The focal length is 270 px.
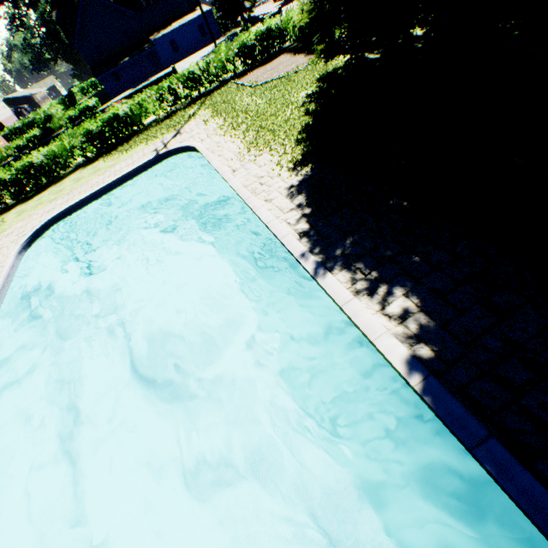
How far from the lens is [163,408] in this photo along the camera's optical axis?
24.8 ft

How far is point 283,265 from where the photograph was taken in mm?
9250

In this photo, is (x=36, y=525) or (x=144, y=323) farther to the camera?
(x=144, y=323)

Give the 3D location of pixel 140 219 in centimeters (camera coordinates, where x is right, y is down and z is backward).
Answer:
(-793, -324, -1631)

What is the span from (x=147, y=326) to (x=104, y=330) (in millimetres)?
2328

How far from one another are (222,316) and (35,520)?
6693 mm

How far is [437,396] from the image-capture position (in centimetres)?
354

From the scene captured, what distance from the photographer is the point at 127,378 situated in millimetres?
8844

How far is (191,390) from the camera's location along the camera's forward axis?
25.0 ft

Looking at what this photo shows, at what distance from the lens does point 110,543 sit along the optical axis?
5812 mm

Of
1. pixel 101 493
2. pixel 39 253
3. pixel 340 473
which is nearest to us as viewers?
pixel 340 473

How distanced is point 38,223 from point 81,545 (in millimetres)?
14600

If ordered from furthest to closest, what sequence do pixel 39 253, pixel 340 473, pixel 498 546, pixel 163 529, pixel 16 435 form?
pixel 39 253, pixel 16 435, pixel 163 529, pixel 340 473, pixel 498 546

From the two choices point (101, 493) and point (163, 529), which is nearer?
point (163, 529)

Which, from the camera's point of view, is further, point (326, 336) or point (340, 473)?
point (326, 336)

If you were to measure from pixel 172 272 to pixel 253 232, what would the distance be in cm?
401

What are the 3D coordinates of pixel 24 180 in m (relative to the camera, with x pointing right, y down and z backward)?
(-17.22, -6.47, -18.91)

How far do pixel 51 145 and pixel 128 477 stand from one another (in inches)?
843

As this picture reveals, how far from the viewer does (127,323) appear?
35.6 ft

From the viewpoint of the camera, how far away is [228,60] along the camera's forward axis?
19.9 m

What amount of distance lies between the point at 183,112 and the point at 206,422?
19.7 metres

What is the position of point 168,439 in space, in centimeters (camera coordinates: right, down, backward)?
(-266, 417, -689)

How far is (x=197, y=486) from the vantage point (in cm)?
592
